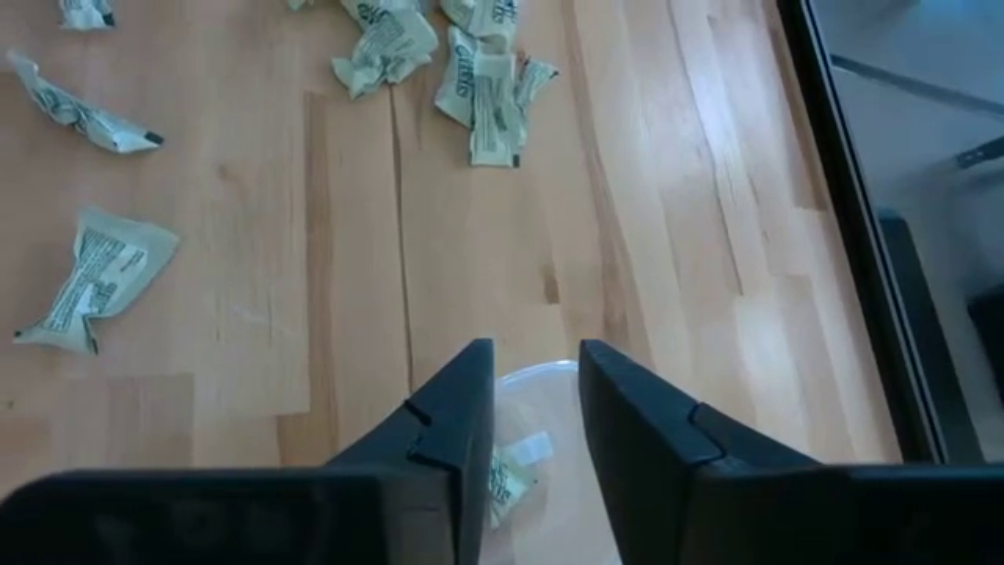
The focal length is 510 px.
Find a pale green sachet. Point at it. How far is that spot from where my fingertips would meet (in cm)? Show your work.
Where the fingertips would meet: pixel (547, 367), depth: about 10.9 cm
Pale green sachet: pixel (123, 248), depth: about 20.1 cm
Ahead = object depth - fingertip depth = 20.1 - 10.9 = 9.2 cm
Right of the fingertips: about -15.9 cm
Down from the fingertips: about -3.1 cm
Distance = sqrt(ahead^2 + right^2 + down^2) = sqrt(9.2^2 + (-15.9)^2 + (-3.1)^2) = 18.6 cm
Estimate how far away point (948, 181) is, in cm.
230.3
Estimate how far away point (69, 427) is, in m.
0.183
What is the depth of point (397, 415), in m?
0.071
